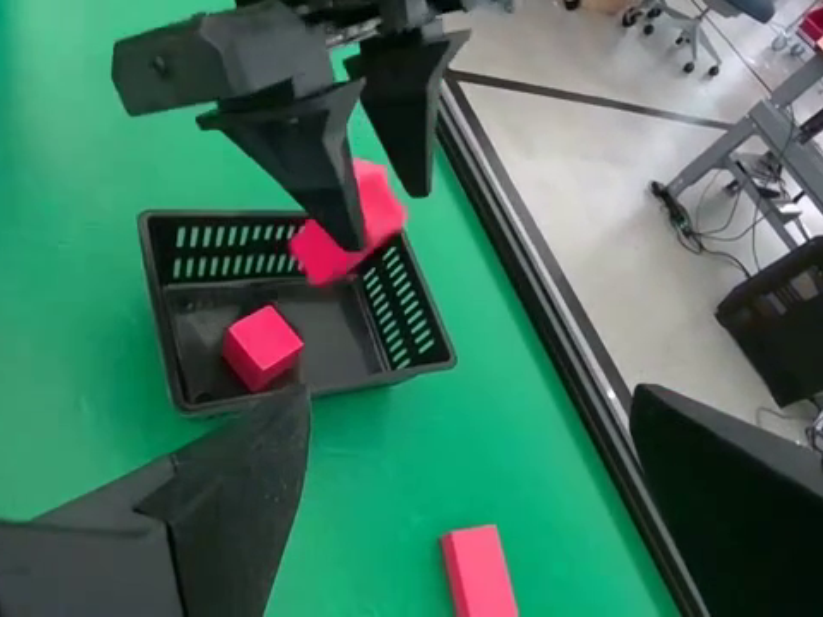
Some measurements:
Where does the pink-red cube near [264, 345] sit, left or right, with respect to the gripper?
left
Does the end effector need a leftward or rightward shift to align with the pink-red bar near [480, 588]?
right
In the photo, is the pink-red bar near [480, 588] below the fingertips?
yes
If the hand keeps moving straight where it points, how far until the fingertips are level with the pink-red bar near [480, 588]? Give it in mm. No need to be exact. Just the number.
123
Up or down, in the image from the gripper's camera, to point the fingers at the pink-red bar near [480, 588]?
down
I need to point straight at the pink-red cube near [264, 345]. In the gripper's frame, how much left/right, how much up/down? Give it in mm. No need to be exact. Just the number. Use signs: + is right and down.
[-90, 60]
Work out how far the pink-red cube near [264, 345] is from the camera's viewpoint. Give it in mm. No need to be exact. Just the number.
286
